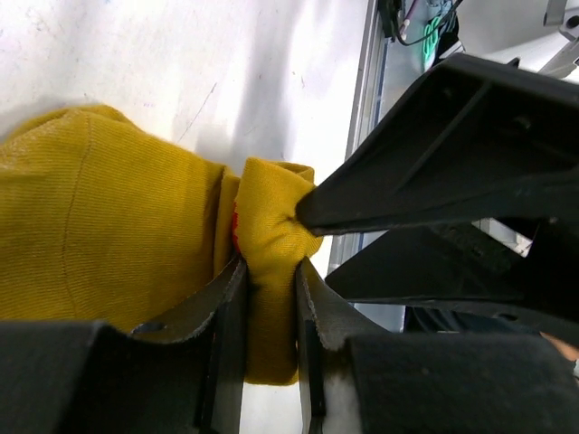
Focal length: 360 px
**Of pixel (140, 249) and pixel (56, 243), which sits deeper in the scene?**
Pixel (140, 249)

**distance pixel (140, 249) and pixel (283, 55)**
0.150 meters

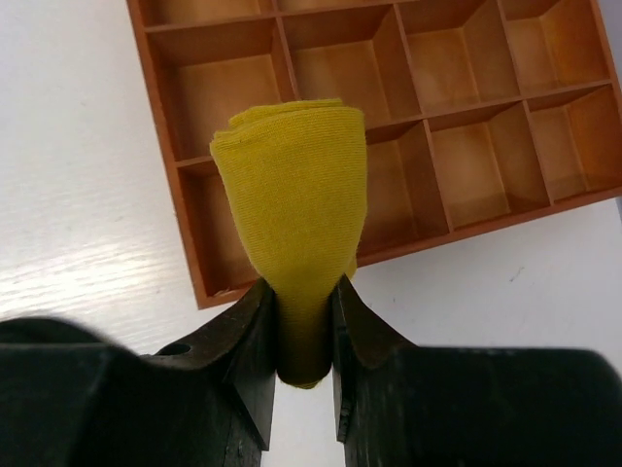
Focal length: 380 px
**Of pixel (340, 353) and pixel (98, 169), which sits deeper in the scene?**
Pixel (98, 169)

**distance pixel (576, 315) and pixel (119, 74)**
0.418 meters

